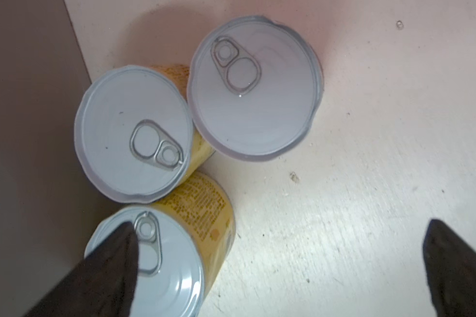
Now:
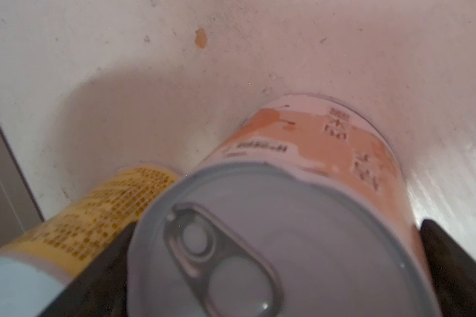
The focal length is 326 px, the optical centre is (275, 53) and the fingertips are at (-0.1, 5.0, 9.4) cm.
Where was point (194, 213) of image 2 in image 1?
[226, 40]
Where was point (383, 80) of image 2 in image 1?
[323, 20]
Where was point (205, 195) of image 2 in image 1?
[232, 32]
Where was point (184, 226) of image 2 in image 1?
[221, 46]
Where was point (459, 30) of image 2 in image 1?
out of view
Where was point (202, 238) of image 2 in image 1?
[228, 51]
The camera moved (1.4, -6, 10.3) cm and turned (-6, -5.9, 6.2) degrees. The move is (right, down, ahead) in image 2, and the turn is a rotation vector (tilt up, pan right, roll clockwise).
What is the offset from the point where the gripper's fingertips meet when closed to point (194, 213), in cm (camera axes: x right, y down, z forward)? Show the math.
In image 1: (226, 40)
Lens distortion: small
With the camera's turn undone = (226, 40) rotated by (6, 5.9, -6.2) degrees = (257, 9)
Shift in y = 9 − 213 = -204 px
Pixels from centre = 9 − 53 = -44 px
Depth = (focal length × move down − pixels from centre × move ahead) / shift = (326 × (-6) − (-44) × 10.3) / (-204) = (-1956 − (-453.2)) / (-204) = -1502.8 / (-204) = 7.4 cm
Right of the camera ≈ -1.8 cm
Down from the camera ≈ 3.4 cm
Offset = (right, down, depth) − fingertips = (-1.8, 3.4, 7.4) − (-0.1, 5.0, 9.4) = (-1.7, -1.6, -2.0) cm
Between the fingers? no
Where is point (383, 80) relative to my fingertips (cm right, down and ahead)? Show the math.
In image 1: (323, 20)
Lens distortion: small
With the camera's turn undone = (323, 20) rotated by (6, 5.9, -6.2) degrees = (353, -23)
Shift in y = -23 − 80 = -103 px
Pixels from centre = -23 − 53 = -76 px
Depth = (focal length × move down − pixels from centre × move ahead) / shift = (326 × (-6) − (-76) × 10.3) / (-103) = (-1956 − (-782.8)) / (-103) = -1173.2 / (-103) = 11.4 cm
Right of the camera = (x − centre x) × depth / focal length = (383 − 275) × 11.4 / 326 = 3.8 cm
Down from the camera = (y − centre y) × depth / focal length = (80 − 53) × 11.4 / 326 = 0.9 cm
Offset = (right, down, depth) − fingertips = (3.8, 0.9, 11.4) − (-0.1, 5.0, 9.4) = (3.9, -4.1, 2.0) cm
Between the fingers? no
